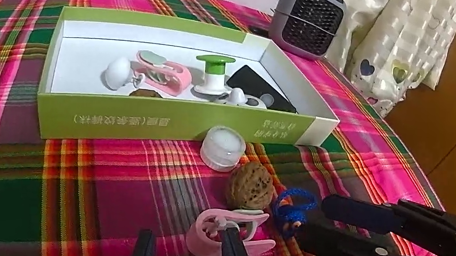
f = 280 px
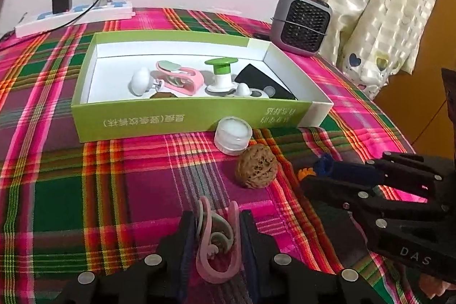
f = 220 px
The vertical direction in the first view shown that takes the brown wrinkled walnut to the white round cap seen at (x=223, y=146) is up.
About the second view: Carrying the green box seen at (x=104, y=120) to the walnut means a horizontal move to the right in the frame.
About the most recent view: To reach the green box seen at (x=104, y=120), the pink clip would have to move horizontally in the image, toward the left.
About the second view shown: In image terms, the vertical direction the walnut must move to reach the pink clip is down.
